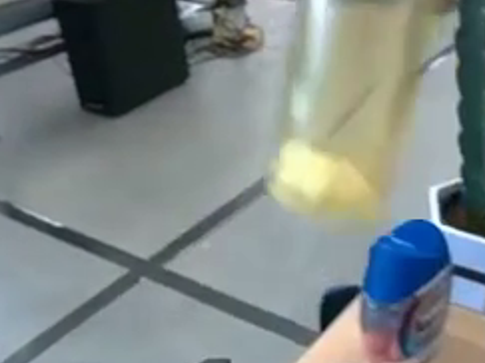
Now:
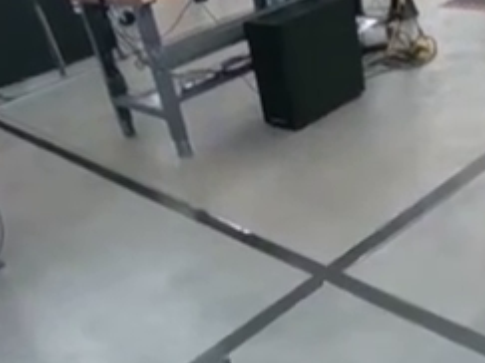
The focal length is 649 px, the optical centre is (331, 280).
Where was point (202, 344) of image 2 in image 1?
[7, 348]
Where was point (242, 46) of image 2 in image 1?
[52, 25]
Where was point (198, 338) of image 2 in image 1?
[2, 342]
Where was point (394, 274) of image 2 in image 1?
[215, 269]
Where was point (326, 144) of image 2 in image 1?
[147, 133]
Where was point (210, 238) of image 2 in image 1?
[18, 233]
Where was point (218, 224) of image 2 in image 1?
[26, 217]
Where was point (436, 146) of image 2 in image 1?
[261, 137]
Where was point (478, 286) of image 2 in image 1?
[300, 277]
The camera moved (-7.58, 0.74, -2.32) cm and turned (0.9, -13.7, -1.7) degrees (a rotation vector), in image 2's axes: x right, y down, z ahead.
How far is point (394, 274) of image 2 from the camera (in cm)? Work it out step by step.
Match in image 1: (215, 269)
Lens distortion: small
With the camera's turn undone = (215, 269) rotated by (-0.9, 13.7, 1.7) degrees = (372, 278)
Shift in x = 372 - 394 = -22 px
Pixels from centre = 372 - 331 = 41 px
Depth = (focal length * move right - pixels from centre * move ahead) / shift = (649 * (-7.58) - 41 * (-2.32)) / (-22) = (-4919.42 - (-95.12)) / (-22) = -4824.3 / (-22) = 219.3 cm
